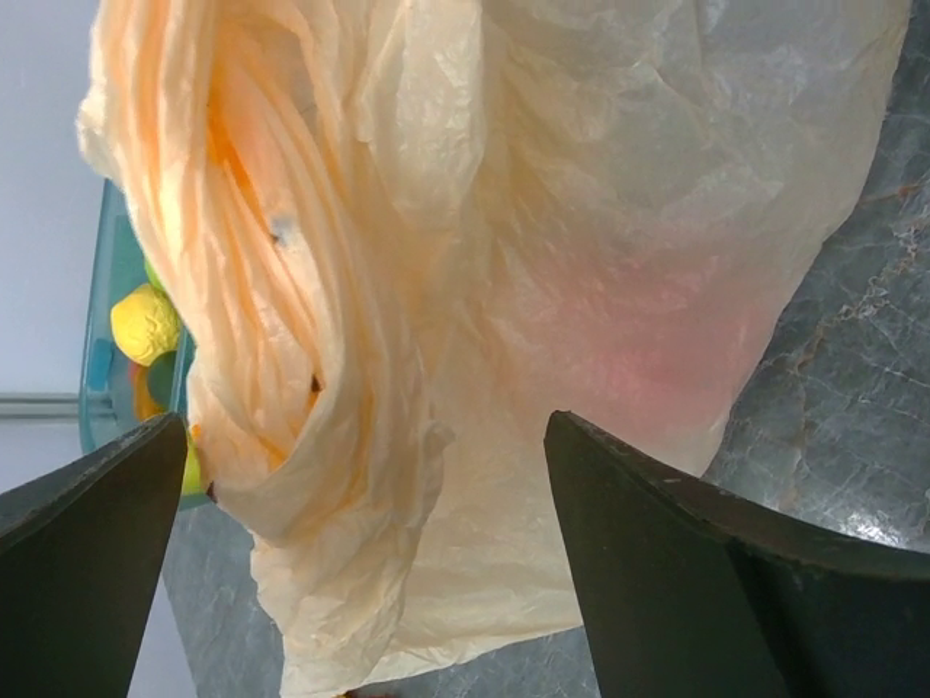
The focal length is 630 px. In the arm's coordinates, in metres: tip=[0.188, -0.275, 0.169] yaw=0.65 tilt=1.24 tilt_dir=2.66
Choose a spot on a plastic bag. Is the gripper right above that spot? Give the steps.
Plastic bag: pixel (433, 250)
Going straight down, the gripper lands at: (364, 429)
Gap right in the picture ~ 0.012 m
Gap up in the picture ~ 0.042 m
Picture right, in the arm's axes = (cos(yaw), sin(yaw)) = (cos(0.65), sin(0.65)) = (0.796, 0.605)
Picture up, in the arm's axes = (-sin(yaw), cos(yaw)) = (-0.605, 0.796)
Move = gap right * picture right + gap up * picture up = 0.012 * (0.796, 0.605) + 0.042 * (-0.605, 0.796) = (-0.016, 0.041) m
Target = tip + move = (0.188, -0.275) + (-0.016, 0.041) = (0.172, -0.234) m
Distance to move = sqrt((-0.016)**2 + 0.041**2) = 0.044 m
Lined up (within 0.02 m)? 0.044 >= 0.02, so no
